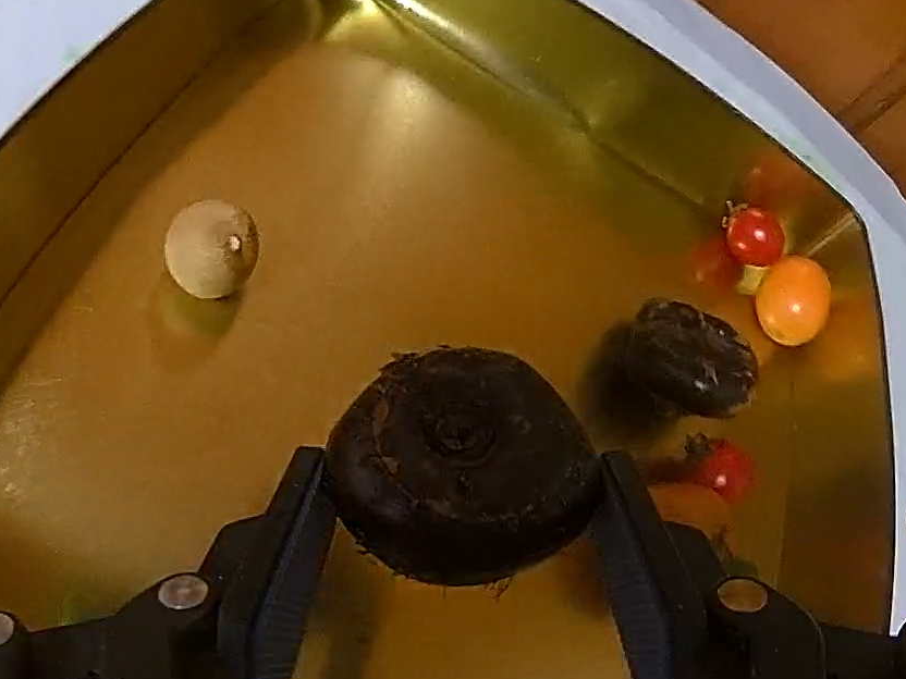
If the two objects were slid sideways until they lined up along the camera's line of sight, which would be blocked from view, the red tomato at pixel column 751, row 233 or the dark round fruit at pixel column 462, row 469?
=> The red tomato.
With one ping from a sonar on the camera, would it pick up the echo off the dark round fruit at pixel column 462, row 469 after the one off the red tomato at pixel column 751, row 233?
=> No.
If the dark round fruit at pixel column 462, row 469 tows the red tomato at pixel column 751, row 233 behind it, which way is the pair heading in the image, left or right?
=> Left.
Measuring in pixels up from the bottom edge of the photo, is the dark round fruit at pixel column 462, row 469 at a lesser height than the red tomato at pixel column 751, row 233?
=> Yes.
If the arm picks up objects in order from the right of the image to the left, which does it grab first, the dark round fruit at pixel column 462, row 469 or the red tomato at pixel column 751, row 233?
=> The red tomato.
